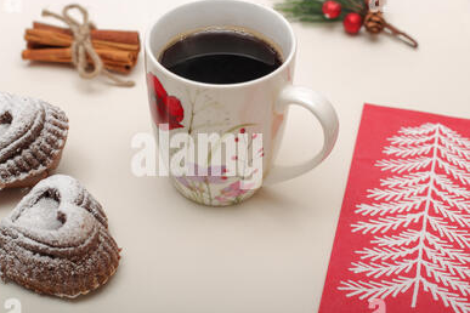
Find the distance between the heart-shaped cookie at 55,240 and the cinnamon stick at 68,39.
=> 181 mm
From where this photo was taken, how far away is the cinnamon stick at 68,39?
=> 637 mm
Relative to the camera, is the bundle of cinnamon sticks nearer than the white ceramic mug? (yes/no)
=> no
